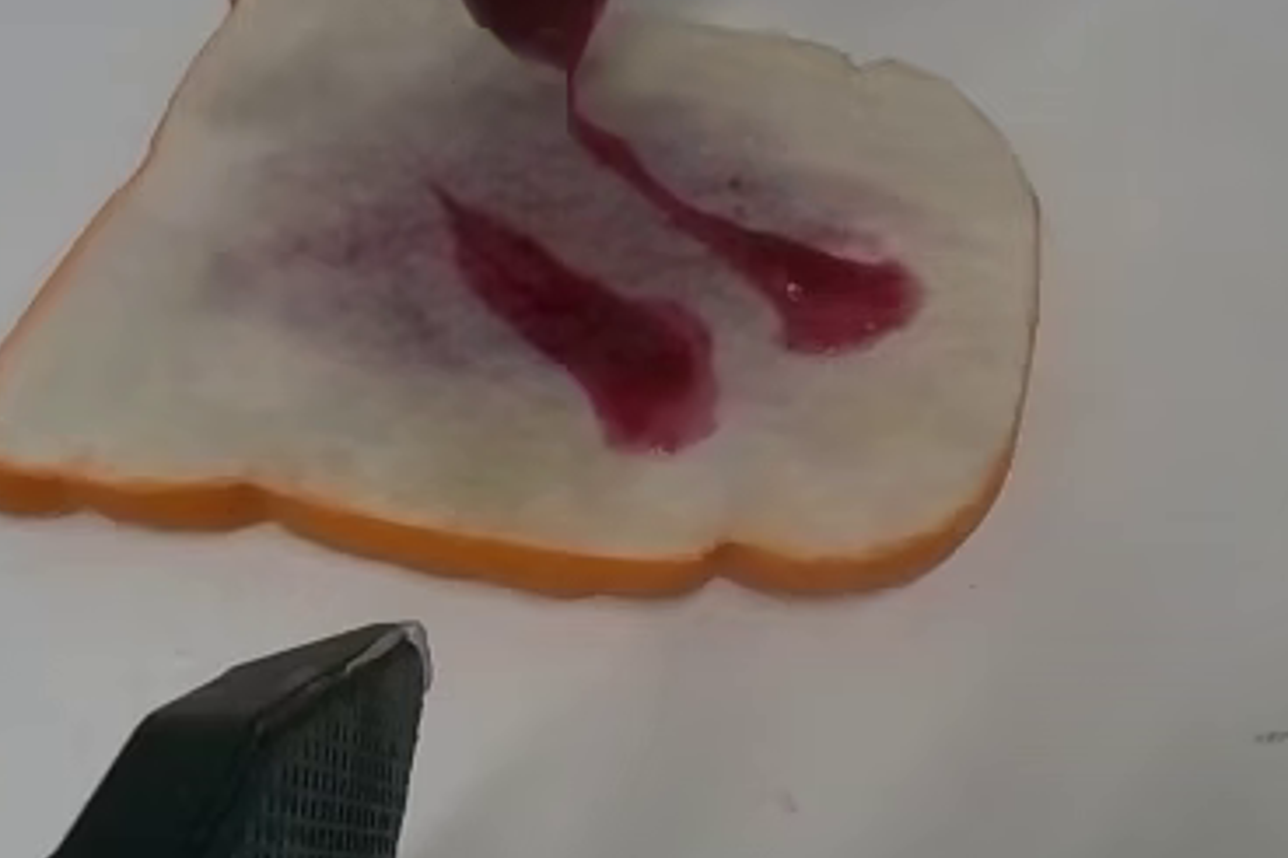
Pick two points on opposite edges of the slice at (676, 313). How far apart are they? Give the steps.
Physical size ≈ 12.7 cm
Edges: (91, 226), (1026, 366)
Apparent size = √((1026 - 91)² + (366 - 226)²) = 945 px
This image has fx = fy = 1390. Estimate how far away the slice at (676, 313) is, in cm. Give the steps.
Distance = focal length · physical size / apparent size = 1390 · 12.7 / 945 = 18.7 cm
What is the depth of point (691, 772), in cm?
15.5
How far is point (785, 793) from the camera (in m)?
0.15
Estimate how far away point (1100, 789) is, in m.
0.15
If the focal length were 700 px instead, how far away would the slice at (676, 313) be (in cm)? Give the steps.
Distance = focal length · physical size / apparent size = 700 · 12.7 / 945 = 9.4 cm
